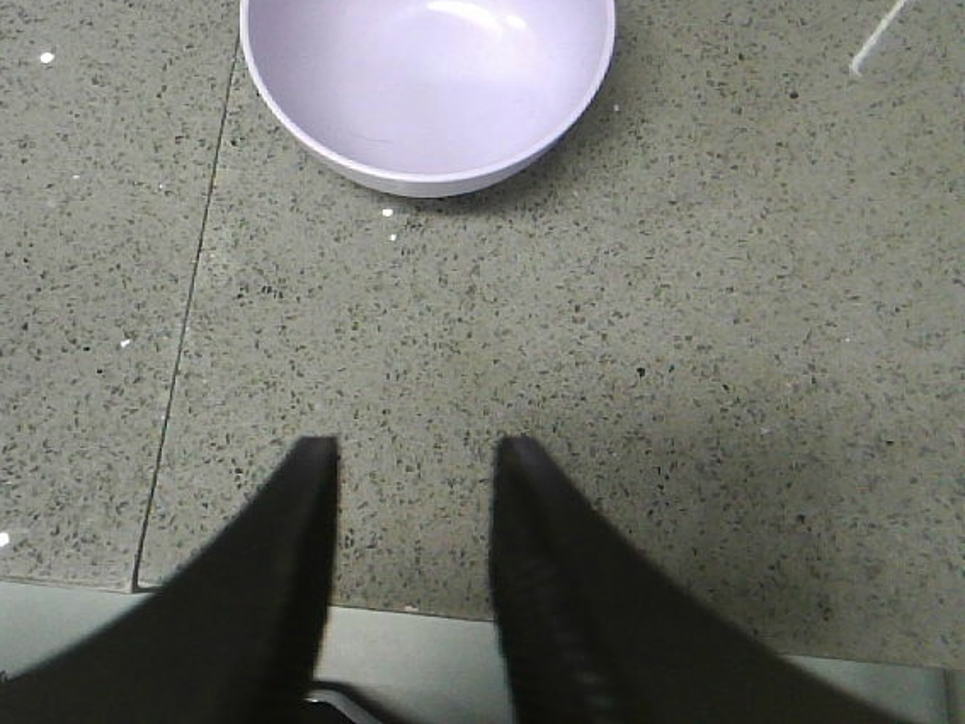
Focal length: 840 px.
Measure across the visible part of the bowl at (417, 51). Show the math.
Physical size ≈ 12.9 cm
Opposite edges: (244, 51), (611, 51)
Apparent size = 611 - 244 = 367 px
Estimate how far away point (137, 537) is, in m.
0.302
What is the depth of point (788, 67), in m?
0.362
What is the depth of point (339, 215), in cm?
34.0
